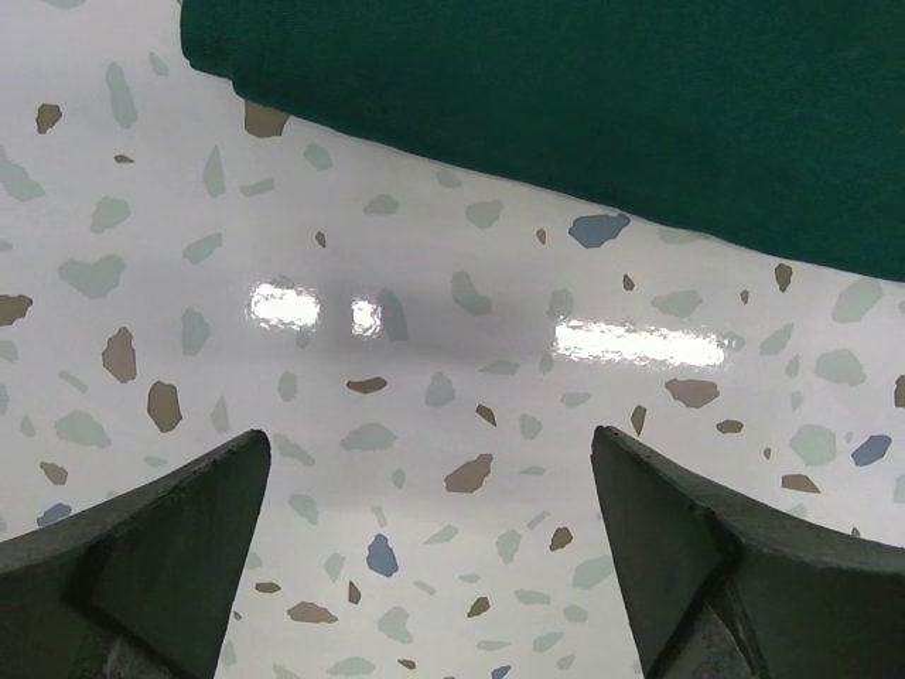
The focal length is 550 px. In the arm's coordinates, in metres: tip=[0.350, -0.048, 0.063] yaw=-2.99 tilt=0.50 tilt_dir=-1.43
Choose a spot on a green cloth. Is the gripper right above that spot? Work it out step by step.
Green cloth: at (743, 120)
Spot straight below the gripper: (436, 363)
Gap right in the image ≈ 0.097 m
Gap up in the image ≈ 0.082 m
Image right, in the arm's axes = (cos(yaw), sin(yaw)) = (cos(-2.99), sin(-2.99)) = (-0.989, -0.151)
Image up, in the arm's axes = (-sin(yaw), cos(yaw)) = (0.151, -0.989)
Move = gap right * image right + gap up * image up = 0.097 * (-0.989, -0.151) + 0.082 * (0.151, -0.989) = (-0.084, -0.096) m
Goal = tip + move = (0.350, -0.048) + (-0.084, -0.096) = (0.266, -0.144) m
Length of the move = sqrt((-0.084)^2 + (-0.096)^2) = 0.128 m
Lined up (within 0.02 m)? 0.128 >= 0.02, so no
